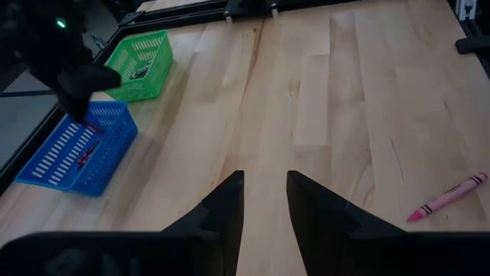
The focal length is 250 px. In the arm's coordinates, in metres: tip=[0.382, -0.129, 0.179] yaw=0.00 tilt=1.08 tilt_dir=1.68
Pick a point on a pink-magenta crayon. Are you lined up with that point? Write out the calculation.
Pink-magenta crayon: at (477, 179)
Where the gripper would land if lowered vertically: below the picture
Error right in the picture ≈ 0.196 m
Error up in the picture ≈ 0.078 m
Picture right, in the arm's axes = (cos(yaw), sin(yaw)) = (cos(0.00), sin(0.00)) = (1.000, 0.000)
Picture up, in the arm's axes = (-sin(yaw), cos(yaw)) = (0.000, 1.000)
Move = error right · picture right + error up · picture up = 0.196 · (1.000, 0.000) + 0.078 · (0.000, 1.000) = (0.196, 0.078) m
New position = tip + move = (0.382, -0.129) + (0.196, 0.078) = (0.578, -0.051) m
Length of the move = √(0.196² + 0.078²) = 0.211 m
Lined up (within 0.02 m)? 0.211 ≥ 0.02, so no
